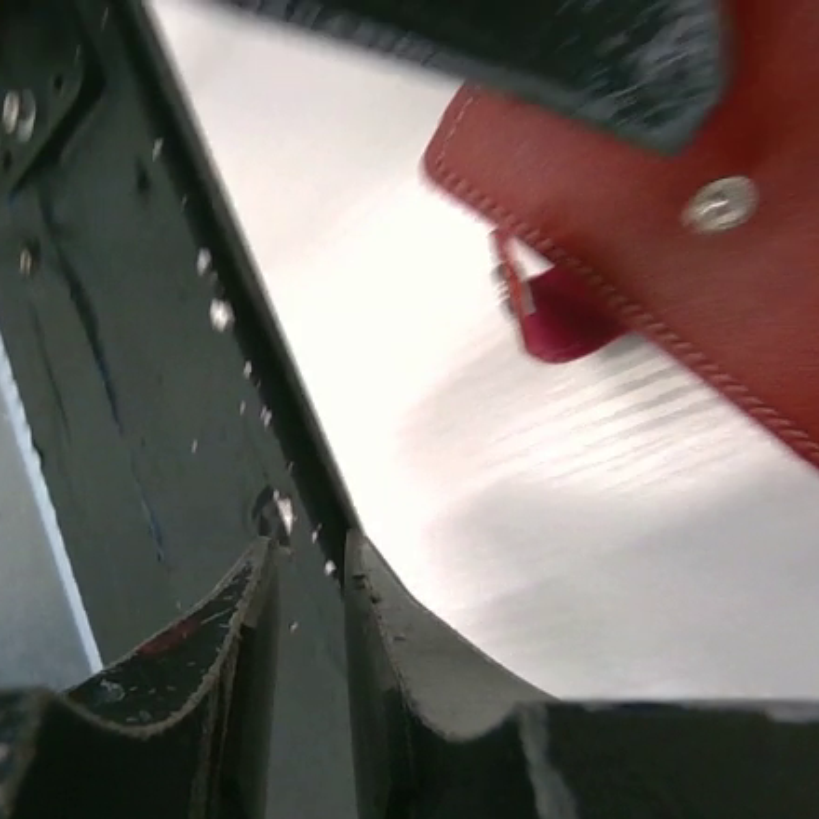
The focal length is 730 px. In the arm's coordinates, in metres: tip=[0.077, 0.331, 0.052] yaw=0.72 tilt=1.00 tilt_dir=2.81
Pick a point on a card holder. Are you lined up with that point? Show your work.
Card holder: at (764, 252)
Going straight down, the gripper lands at: (428, 525)
Error right in the image ~ 0.075 m
Error up in the image ~ 0.057 m
Image right, in the arm's axes = (cos(yaw), sin(yaw)) = (cos(0.72), sin(0.72)) = (0.752, 0.659)
Image up, in the arm's axes = (-sin(yaw), cos(yaw)) = (-0.659, 0.752)
Move = error right * image right + error up * image up = 0.075 * (0.752, 0.659) + 0.057 * (-0.659, 0.752) = (0.019, 0.092) m
New position = tip + move = (0.077, 0.331) + (0.019, 0.092) = (0.096, 0.423) m
Distance to move = sqrt(0.019**2 + 0.092**2) = 0.094 m
Lined up (within 0.02 m)? 0.094 >= 0.02, so no
